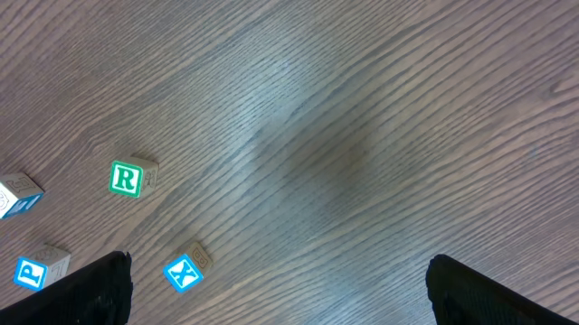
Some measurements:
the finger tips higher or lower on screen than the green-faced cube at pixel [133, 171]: lower
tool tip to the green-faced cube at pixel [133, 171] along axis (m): 0.166
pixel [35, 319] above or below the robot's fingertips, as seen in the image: below
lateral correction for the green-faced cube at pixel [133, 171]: left
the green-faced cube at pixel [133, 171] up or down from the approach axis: down
